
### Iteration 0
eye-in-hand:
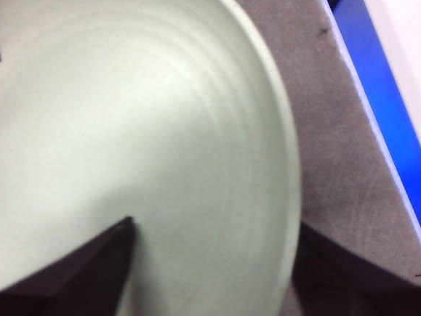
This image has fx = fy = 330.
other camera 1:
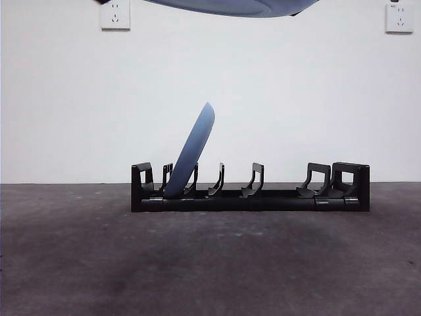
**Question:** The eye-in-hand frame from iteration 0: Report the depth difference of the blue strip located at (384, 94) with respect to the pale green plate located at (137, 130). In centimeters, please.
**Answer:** Estimated 14.2 cm.


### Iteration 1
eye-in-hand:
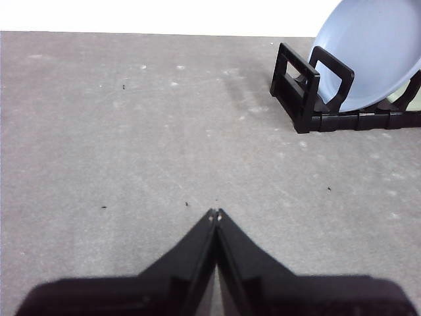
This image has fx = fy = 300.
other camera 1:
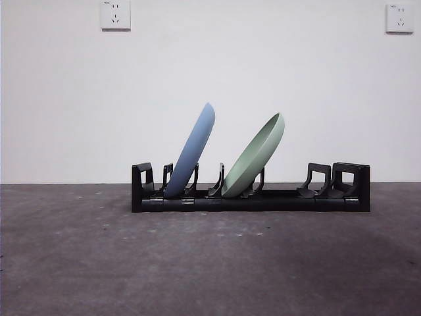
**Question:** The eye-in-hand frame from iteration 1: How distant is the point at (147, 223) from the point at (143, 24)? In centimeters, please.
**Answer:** ~54.9 cm

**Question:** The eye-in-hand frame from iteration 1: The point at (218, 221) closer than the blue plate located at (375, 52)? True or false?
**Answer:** True

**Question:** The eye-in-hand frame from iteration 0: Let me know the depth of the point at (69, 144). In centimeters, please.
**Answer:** That's 14.6 cm.

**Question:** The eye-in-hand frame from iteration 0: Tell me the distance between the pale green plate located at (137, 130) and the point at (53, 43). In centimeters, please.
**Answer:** About 5.8 cm.

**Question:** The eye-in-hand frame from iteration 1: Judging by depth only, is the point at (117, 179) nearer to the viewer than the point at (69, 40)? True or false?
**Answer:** True

